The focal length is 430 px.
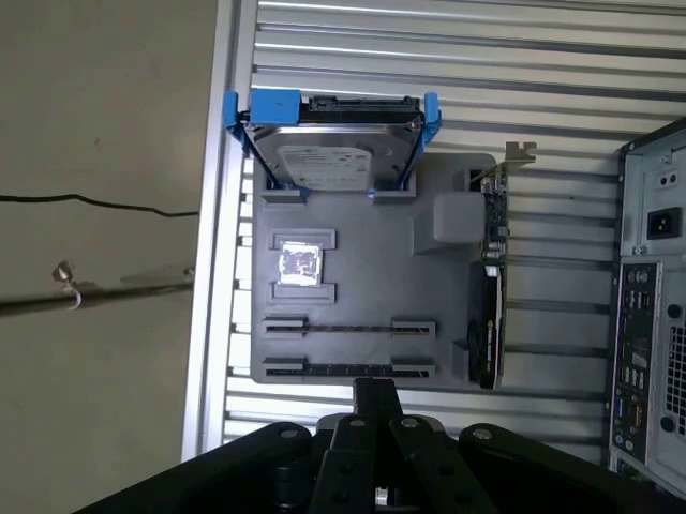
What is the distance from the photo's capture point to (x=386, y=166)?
11.70 inches

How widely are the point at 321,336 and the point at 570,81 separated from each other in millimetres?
324

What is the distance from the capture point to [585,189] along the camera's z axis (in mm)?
382

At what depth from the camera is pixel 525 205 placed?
0.382m

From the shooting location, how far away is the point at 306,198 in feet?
1.232

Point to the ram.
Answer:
(349, 371)

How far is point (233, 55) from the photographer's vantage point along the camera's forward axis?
39.2 centimetres

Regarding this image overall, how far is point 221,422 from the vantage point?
1.250ft

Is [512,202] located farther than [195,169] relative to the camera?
No

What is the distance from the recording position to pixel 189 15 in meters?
1.207

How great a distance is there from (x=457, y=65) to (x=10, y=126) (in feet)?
4.413

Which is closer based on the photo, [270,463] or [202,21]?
[270,463]

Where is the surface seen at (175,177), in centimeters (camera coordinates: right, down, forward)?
(-47.2, -23.6, 118.2)

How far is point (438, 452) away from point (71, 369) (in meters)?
1.372

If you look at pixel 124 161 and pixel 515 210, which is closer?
pixel 515 210

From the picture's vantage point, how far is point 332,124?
232 millimetres

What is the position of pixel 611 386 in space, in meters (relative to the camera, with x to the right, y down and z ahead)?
(0.236, 0.110, 0.369)

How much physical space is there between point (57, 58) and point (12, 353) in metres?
0.853
